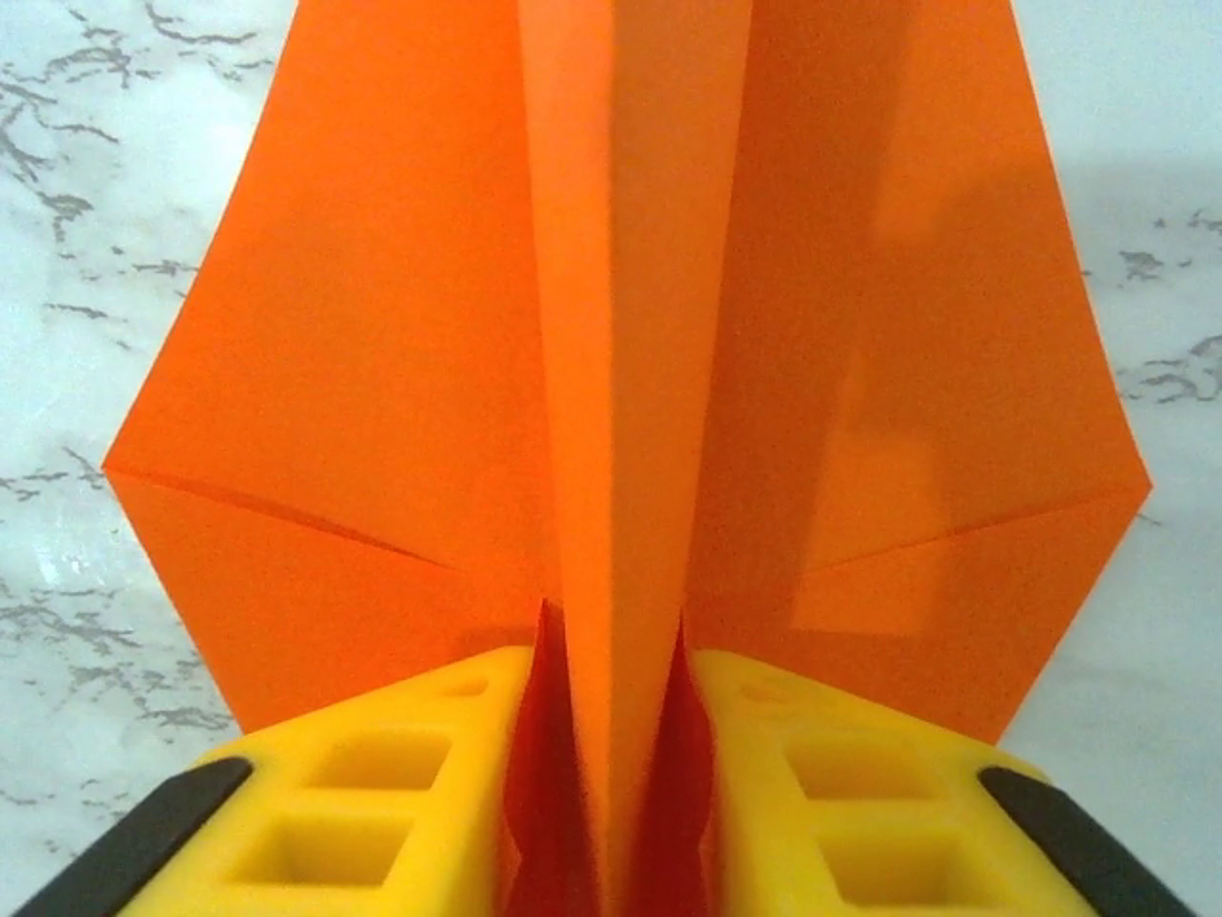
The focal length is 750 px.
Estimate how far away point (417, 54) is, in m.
0.086
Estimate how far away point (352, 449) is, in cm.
9.0
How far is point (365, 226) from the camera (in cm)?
8.7
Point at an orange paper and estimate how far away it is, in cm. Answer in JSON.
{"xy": [812, 469], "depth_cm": 9.1}
